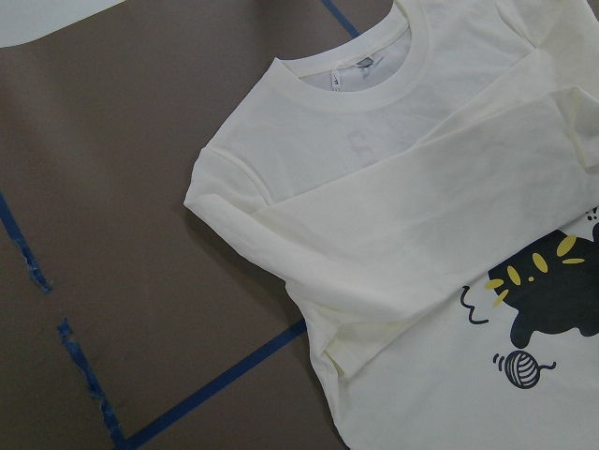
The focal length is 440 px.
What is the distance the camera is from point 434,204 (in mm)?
417

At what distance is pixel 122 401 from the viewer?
0.344 meters

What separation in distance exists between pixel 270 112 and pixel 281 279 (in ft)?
0.570

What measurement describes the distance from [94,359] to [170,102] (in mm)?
252

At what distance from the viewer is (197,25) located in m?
0.475

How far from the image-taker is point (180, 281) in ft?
1.245

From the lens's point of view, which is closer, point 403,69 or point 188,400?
point 188,400

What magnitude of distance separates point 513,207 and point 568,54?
0.658 ft

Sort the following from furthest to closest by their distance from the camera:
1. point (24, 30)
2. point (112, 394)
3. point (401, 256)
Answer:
point (24, 30) → point (401, 256) → point (112, 394)

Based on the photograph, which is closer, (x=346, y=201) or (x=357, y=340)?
(x=357, y=340)

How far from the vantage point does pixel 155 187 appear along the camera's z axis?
1.339 feet

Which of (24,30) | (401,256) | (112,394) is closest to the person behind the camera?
(112,394)

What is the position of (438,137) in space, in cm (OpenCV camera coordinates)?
(14.2, -9.2, 44.6)

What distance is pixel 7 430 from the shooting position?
332mm

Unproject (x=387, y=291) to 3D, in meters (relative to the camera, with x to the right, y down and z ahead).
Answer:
(0.076, 0.056, 0.381)

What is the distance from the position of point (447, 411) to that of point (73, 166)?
15.64 inches

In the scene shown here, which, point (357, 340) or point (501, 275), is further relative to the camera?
point (501, 275)

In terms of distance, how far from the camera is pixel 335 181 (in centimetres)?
42.2

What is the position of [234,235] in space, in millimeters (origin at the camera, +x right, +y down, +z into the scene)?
(-60, 7, 395)

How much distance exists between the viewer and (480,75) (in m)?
0.479

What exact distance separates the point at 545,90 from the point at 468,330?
0.941 feet

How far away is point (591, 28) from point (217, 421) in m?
0.536

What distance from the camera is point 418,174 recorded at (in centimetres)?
42.9
